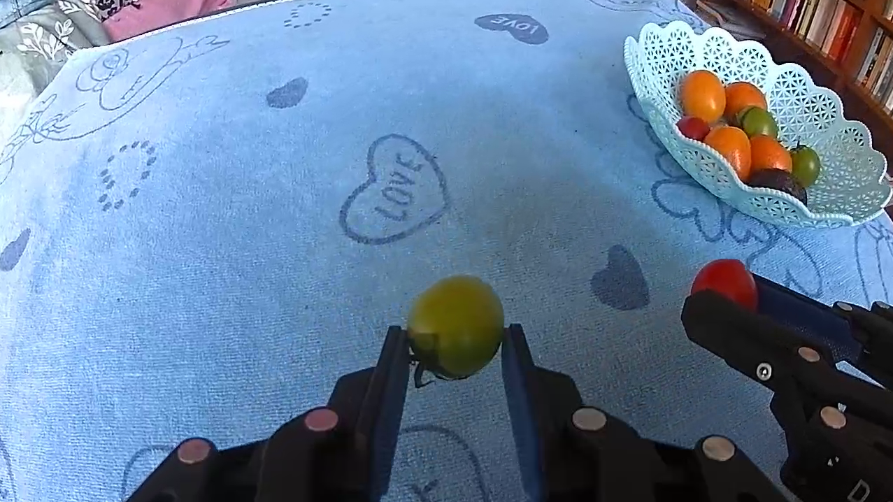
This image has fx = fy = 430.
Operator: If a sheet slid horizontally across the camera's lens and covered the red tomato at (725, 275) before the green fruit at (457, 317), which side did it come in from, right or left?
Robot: right
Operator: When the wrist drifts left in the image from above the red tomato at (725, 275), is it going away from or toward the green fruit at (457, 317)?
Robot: toward
